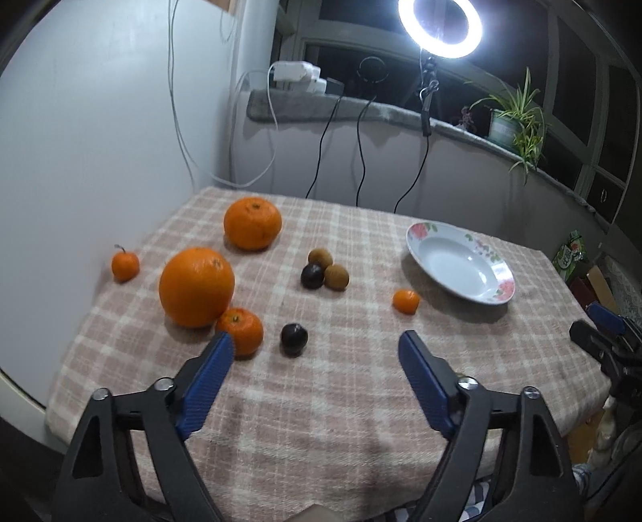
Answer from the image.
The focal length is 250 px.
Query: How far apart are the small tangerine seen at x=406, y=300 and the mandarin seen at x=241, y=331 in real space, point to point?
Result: roughly 16 centimeters
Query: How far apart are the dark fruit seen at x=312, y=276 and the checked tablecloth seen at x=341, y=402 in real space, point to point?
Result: roughly 13 centimeters
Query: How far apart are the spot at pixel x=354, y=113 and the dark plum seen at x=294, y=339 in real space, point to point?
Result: roughly 50 centimeters
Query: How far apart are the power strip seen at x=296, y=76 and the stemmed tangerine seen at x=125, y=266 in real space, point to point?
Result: roughly 50 centimeters
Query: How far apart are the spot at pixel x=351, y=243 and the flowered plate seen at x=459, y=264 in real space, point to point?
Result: roughly 17 centimeters
